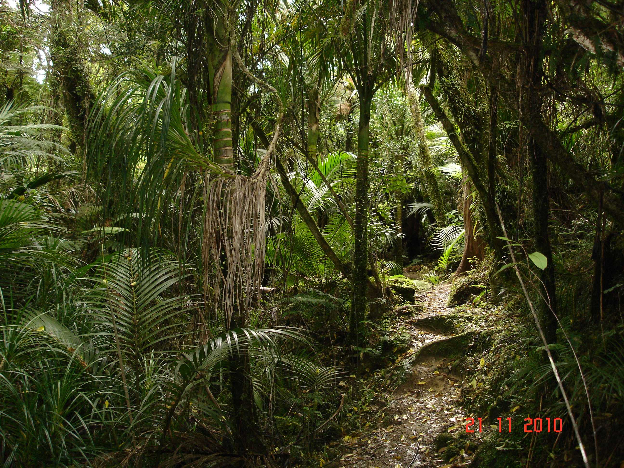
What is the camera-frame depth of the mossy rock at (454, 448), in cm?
315.4
